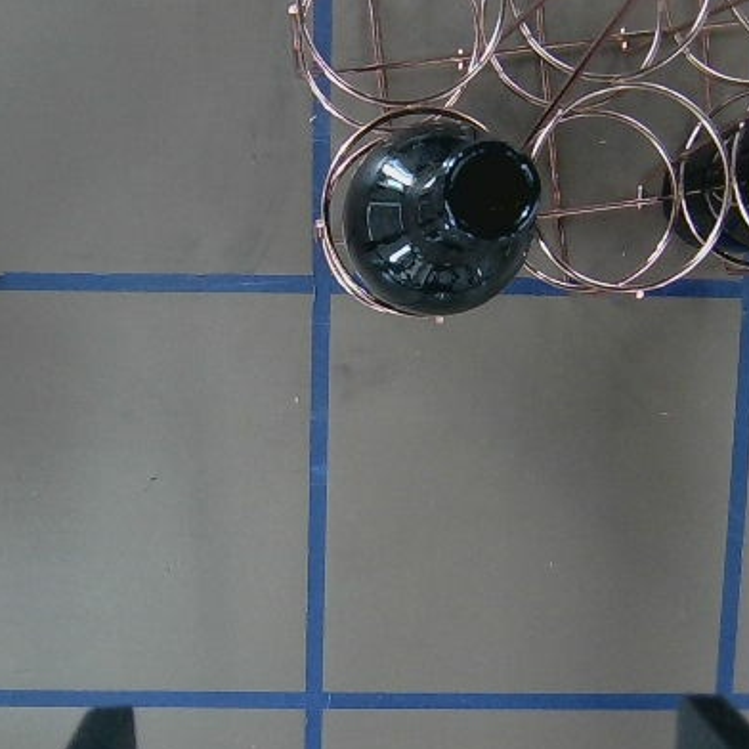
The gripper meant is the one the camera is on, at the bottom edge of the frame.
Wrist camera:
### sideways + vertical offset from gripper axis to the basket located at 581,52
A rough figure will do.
In the gripper's frame, pointing the fingers straight at the basket located at 581,52 calls for a shift of 5 in right and 8 in up.

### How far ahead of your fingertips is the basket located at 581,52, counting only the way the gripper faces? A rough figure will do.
13 in more.

